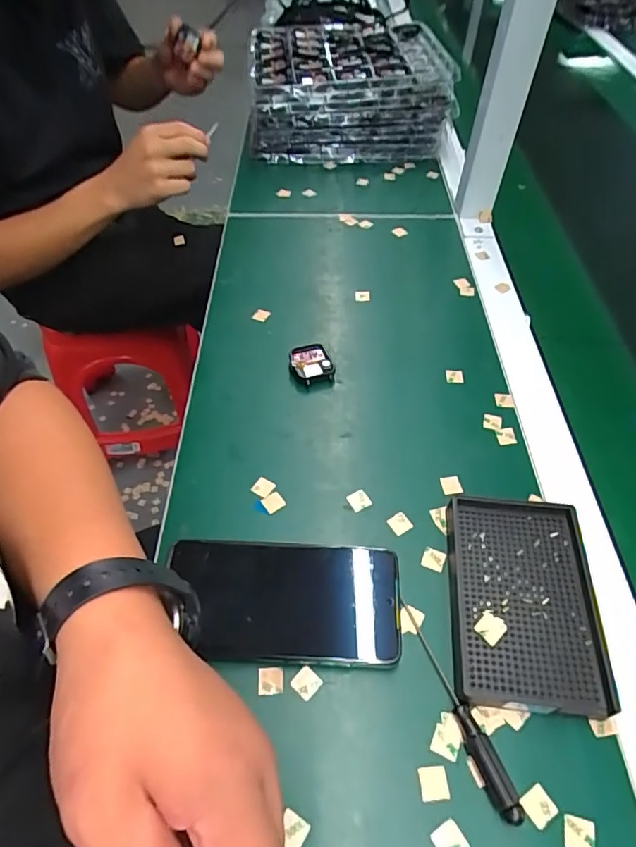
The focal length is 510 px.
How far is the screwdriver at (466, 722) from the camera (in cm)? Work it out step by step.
Edges: (402, 600), (515, 825)
Physical size across the view ≈ 15.4 cm
Size in pixels = √((515 - 402)² + (825 - 600)²) = 252 px
Depth = focal length · physical size / size in pixels = 510 · 15.4 / 252 = 31.2 cm
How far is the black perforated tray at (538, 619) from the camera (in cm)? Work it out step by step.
Edges: (531, 501), (531, 709)
Physical size across the view ≈ 14.2 cm
Size in pixels = 709 - 501 = 208 px
Depth = focal length · physical size / size in pixels = 510 · 14.2 / 208 = 34.8 cm
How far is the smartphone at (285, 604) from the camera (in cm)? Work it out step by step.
Edges: (171, 569), (399, 579)
Physical size across the view ≈ 15.4 cm
Size in pixels = √((399 - 171)² + (579 - 569)²) = 228 px
Depth = focal length · physical size / size in pixels = 510 · 15.4 / 228 = 34.4 cm
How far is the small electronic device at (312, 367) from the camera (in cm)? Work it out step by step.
Edges: (289, 365), (334, 365)
Physical size across the view ≈ 4.4 cm
Size in pixels = 334 - 289 = 45 px
Depth = focal length · physical size / size in pixels = 510 · 4.4 / 45 = 49.9 cm
